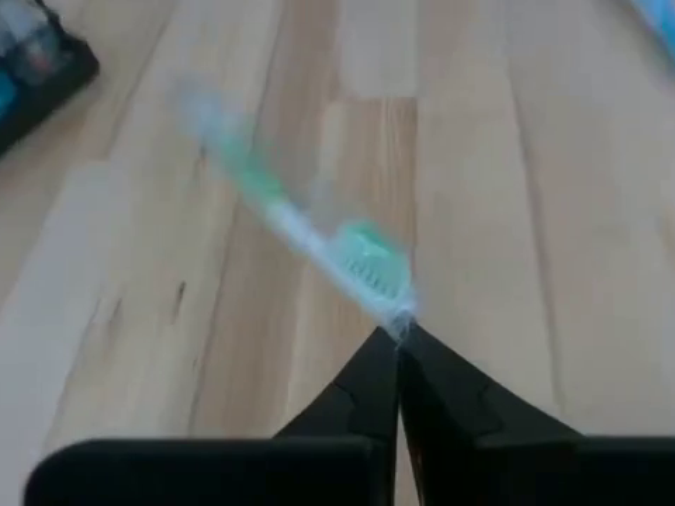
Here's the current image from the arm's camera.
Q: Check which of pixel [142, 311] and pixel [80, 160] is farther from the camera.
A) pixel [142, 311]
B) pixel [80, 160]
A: B
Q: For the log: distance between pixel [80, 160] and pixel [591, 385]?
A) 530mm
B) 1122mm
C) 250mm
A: C
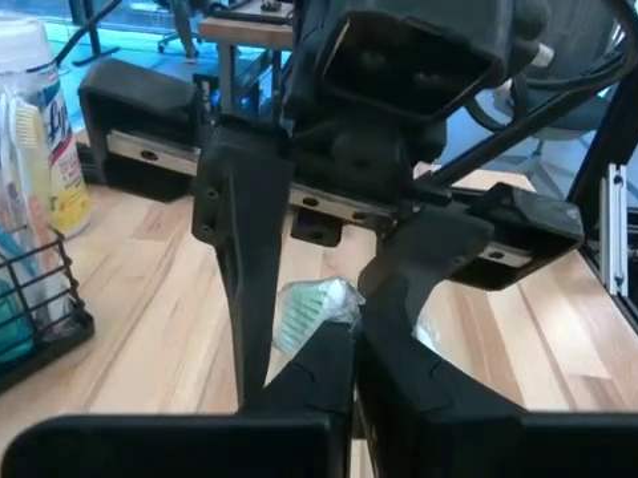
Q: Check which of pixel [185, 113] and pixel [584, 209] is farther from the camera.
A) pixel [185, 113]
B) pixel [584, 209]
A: B
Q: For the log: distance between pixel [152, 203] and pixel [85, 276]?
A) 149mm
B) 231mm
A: A
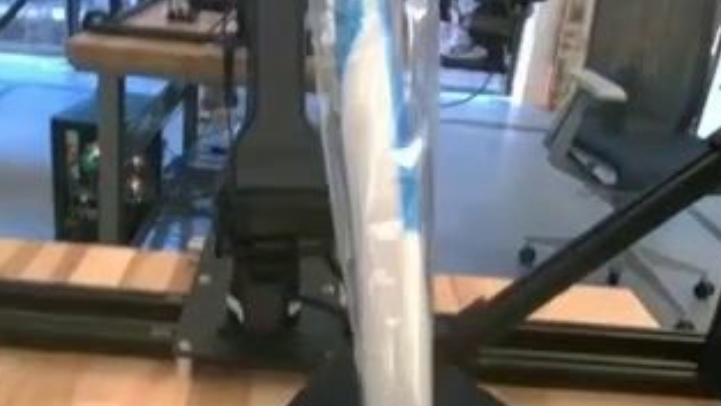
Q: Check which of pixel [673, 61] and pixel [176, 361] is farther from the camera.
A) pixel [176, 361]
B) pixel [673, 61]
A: B
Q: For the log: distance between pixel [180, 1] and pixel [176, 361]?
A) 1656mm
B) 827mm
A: A
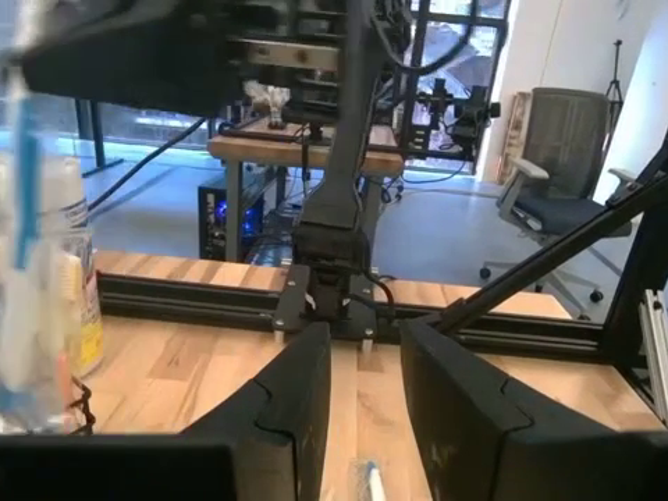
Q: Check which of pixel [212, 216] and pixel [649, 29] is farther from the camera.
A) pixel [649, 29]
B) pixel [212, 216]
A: A
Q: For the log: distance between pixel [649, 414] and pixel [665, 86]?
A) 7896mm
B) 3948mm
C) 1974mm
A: B
